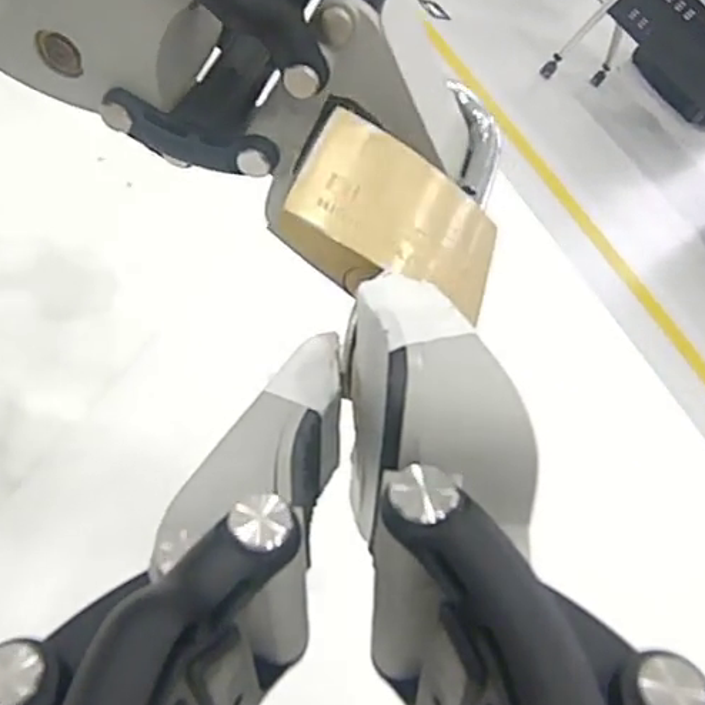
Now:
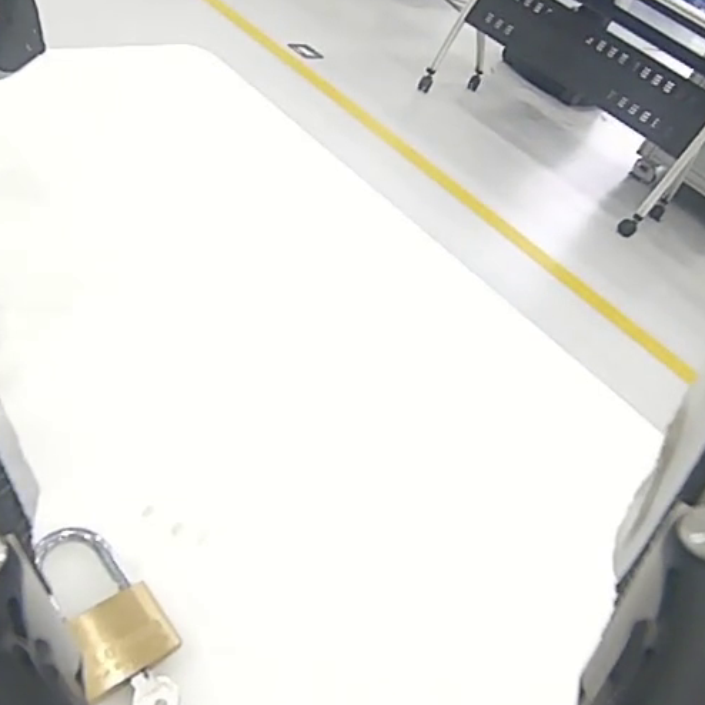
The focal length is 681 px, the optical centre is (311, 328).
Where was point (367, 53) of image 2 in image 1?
[495, 24]
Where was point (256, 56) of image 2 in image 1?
hidden
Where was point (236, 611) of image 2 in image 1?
[339, 688]
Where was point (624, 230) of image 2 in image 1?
out of view
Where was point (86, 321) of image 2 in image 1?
[218, 310]
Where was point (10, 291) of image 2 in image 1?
[142, 259]
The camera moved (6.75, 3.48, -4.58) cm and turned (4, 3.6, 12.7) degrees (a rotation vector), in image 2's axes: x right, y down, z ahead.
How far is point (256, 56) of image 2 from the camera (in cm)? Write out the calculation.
Match in image 1: hidden, so can't triangulate
Depth ≈ 253.3 cm
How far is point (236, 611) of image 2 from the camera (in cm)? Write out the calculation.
Match in image 1: (339, 688)
Lens distortion: too large to triangulate
Depth ≈ 32.5 cm
